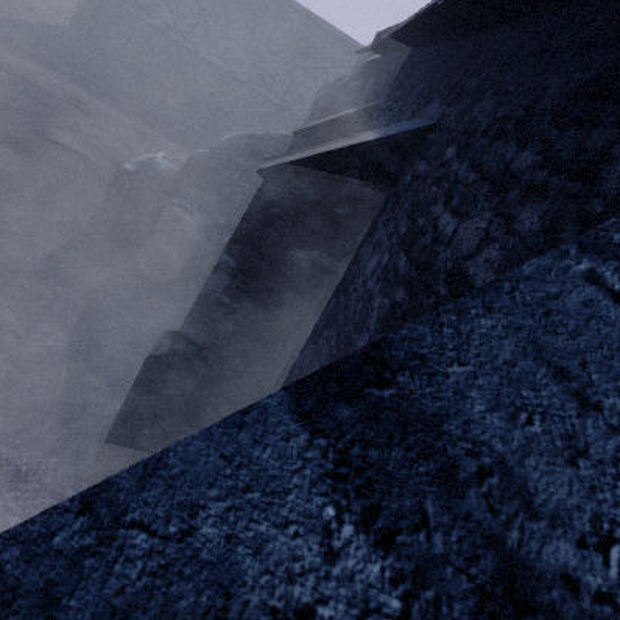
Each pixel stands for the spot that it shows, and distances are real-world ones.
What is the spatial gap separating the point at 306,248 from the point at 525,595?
462 centimetres

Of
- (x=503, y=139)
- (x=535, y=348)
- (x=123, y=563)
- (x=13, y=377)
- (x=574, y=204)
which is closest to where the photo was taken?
(x=123, y=563)

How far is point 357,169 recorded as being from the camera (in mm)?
4653

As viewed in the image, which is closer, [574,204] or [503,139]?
[574,204]

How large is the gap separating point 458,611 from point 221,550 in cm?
25

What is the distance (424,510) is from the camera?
57 centimetres

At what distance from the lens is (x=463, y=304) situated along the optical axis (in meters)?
0.75

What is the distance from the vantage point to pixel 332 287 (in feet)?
15.9

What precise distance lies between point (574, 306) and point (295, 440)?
431mm

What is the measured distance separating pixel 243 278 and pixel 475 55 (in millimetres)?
2963

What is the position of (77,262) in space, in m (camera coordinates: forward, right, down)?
(10.47, -5.11, -1.05)

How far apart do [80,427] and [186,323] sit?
121 inches

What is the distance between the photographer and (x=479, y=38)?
4.65 metres

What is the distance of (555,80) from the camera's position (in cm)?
273

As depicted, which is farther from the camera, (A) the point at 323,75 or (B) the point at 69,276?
(A) the point at 323,75

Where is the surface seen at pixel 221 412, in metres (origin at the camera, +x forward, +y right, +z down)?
(5.98, -1.08, 1.22)

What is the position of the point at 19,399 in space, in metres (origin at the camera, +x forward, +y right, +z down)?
(6.93, -4.22, 1.29)

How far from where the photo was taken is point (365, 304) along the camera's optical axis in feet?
12.1

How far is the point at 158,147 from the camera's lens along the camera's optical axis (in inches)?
810

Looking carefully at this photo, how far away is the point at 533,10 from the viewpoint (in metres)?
3.64

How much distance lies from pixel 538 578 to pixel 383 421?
8.7 inches

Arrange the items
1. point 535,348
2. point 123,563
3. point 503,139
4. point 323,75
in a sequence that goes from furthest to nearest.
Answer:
point 323,75 → point 503,139 → point 535,348 → point 123,563
